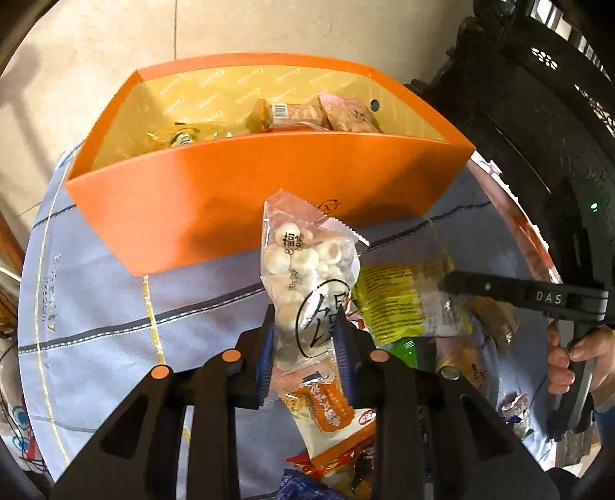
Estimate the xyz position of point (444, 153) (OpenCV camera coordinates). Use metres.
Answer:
(0.125, -0.090, 0.170)

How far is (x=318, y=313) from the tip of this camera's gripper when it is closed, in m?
0.02

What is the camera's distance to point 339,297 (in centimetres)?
11.4

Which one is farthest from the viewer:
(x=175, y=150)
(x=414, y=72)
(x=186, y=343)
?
(x=414, y=72)

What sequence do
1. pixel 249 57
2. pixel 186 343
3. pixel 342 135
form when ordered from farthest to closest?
1. pixel 249 57
2. pixel 186 343
3. pixel 342 135

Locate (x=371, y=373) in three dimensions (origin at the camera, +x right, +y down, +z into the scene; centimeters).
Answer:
(2.4, 4.1, 7.3)

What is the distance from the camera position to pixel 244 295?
202 millimetres

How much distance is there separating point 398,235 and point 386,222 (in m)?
0.02

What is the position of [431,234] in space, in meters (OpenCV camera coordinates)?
(0.181, -0.030, 0.299)

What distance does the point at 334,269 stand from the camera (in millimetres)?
115

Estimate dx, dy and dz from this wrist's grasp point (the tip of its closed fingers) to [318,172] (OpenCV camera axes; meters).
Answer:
(0.010, -0.089, 0.018)

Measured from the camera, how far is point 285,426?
0.487ft

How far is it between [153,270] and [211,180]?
4.50 inches

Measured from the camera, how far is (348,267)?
11.8 centimetres

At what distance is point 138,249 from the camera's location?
142mm

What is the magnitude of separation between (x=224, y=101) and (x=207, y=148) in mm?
221

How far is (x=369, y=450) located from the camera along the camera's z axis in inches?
4.51

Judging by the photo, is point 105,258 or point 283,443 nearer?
point 283,443

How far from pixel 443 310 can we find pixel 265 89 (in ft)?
1.08

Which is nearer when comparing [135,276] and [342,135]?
[342,135]

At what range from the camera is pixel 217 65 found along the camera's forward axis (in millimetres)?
204

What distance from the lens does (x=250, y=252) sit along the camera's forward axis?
0.22m

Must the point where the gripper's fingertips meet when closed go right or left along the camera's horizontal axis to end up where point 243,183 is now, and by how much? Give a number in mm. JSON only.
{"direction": "left", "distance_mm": 35}

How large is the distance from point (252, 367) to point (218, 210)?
0.350ft

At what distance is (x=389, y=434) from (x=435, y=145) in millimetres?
193

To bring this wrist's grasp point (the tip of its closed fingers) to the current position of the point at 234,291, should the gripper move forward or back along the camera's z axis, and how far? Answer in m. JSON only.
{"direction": "forward", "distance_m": 0.071}
